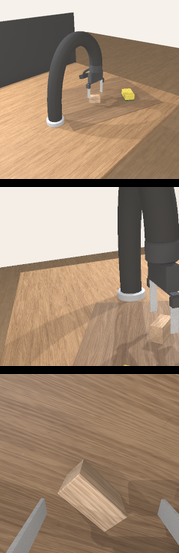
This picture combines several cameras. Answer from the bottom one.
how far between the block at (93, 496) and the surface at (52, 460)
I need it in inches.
2.7 inches
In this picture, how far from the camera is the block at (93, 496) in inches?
4.2 inches
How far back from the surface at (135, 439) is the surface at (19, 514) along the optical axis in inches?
1.8 inches
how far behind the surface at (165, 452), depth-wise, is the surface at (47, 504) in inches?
1.3 inches
